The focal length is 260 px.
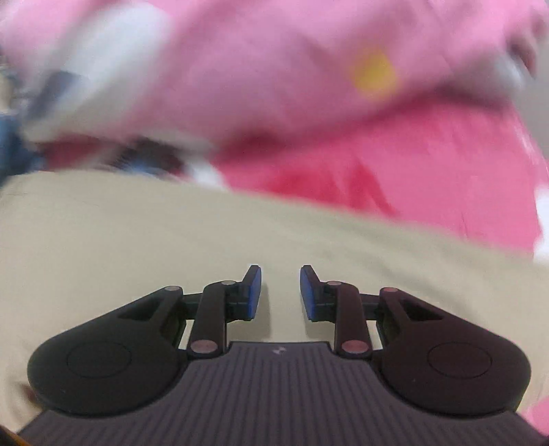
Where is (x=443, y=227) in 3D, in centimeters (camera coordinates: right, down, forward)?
(15.3, 0.8, 20.5)

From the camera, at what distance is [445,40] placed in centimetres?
23.9

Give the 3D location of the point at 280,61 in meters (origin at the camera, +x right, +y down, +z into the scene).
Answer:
(0.000, -0.155, 0.218)

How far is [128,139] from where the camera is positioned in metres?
0.23

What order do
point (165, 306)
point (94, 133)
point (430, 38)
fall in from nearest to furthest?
point (165, 306) < point (94, 133) < point (430, 38)

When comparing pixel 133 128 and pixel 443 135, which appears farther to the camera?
pixel 443 135

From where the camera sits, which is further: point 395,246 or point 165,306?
point 395,246

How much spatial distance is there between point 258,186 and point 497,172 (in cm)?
30.4

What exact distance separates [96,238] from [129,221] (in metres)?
0.04

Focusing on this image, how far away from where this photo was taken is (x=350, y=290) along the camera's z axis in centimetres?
9.6

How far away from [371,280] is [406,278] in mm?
30

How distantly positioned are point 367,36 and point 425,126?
133 mm

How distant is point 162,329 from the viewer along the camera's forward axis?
2.61 inches

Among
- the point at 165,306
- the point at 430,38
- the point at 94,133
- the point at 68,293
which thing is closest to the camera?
the point at 165,306

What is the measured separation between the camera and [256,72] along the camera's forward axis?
0.21 m

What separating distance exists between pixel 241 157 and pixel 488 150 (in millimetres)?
330

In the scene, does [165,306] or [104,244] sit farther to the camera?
[104,244]

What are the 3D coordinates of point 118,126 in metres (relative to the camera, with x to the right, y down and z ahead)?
(-0.157, -0.090, 0.201)

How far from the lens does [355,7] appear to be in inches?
7.94

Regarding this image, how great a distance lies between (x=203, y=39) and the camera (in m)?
0.17

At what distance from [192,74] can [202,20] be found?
5.2 cm

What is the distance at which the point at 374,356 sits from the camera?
5.7 centimetres

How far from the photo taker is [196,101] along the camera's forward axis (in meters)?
0.21
